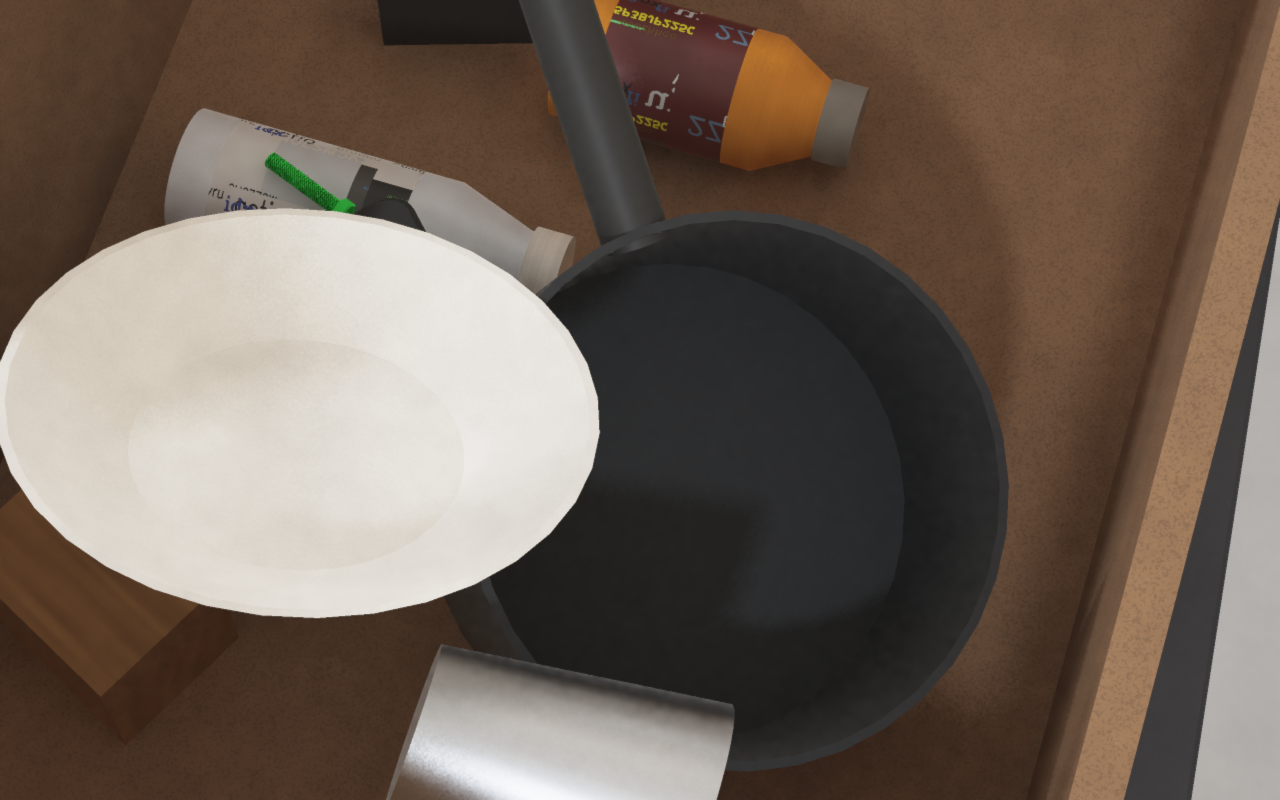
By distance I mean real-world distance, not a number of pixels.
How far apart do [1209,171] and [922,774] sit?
224 millimetres

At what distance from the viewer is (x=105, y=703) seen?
102.3cm

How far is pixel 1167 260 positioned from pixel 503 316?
30.0 cm

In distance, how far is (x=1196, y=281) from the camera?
948 mm

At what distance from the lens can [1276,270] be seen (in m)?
1.938

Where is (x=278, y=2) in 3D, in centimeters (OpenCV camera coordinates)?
(-13.4, -14.7, 117.5)

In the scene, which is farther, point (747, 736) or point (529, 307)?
point (747, 736)

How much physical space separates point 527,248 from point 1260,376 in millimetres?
915

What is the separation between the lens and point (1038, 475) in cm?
110.7

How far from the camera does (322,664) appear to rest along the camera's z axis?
1.079 meters

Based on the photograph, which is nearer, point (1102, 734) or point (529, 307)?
point (1102, 734)

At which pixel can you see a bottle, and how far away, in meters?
(727,88), 1.110 meters

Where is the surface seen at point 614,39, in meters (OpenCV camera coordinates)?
(-0.009, -0.127, 1.115)

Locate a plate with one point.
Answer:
(297, 413)

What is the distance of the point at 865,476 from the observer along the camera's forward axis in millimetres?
1063

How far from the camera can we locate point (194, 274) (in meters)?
0.952

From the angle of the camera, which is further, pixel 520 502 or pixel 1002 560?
pixel 1002 560

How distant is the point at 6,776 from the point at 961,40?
1.425 ft

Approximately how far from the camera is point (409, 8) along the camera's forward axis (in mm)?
1143
